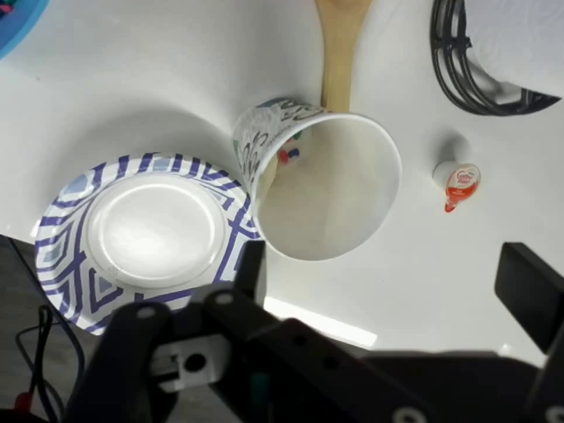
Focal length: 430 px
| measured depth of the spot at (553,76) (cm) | 26.7 |
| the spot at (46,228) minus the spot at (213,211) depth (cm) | -5.2 |
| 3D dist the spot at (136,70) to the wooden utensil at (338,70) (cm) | 14.3 |
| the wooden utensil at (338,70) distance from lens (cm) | 32.5 |
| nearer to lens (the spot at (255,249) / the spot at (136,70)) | spot at (255,249) |
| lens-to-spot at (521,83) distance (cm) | 29.4 |
